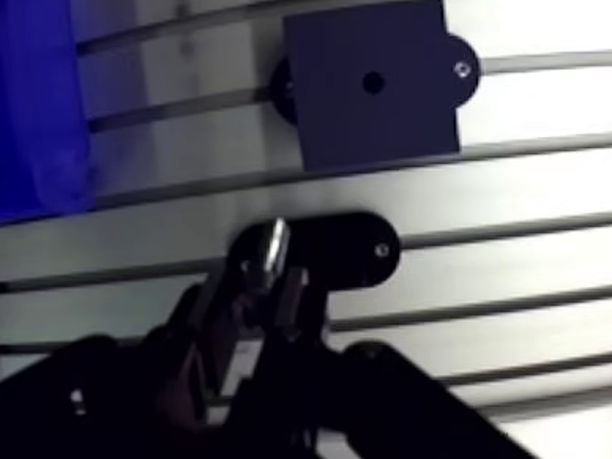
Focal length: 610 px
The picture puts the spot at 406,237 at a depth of 36.8 centimetres.
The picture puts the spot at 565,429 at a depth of 37.7 centimetres.
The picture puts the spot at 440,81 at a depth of 26.7 centimetres.
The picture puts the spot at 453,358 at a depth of 38.2 centimetres.
